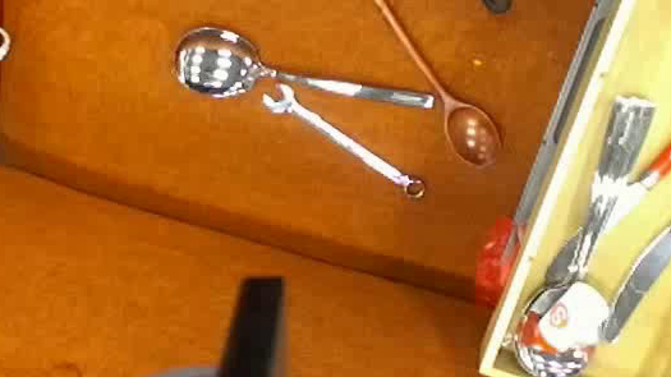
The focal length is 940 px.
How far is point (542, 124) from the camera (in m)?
0.841
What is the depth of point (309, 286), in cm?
87.4
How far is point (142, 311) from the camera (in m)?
0.817
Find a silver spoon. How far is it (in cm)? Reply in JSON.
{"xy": [216, 55], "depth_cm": 84.7}
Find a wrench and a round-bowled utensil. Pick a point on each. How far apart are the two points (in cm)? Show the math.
Wrench: pixel (285, 106), depth ≈ 86.2 cm
Round-bowled utensil: pixel (472, 132), depth ≈ 84.2 cm
Gap in the image plane ≈ 17.1 cm
Depth gap = 86.2 − 84.2 = 2.0 cm
Distance = √(gap in the image plane² + depth gap²) = √(17.1² + 2.0²) = 17.2 cm
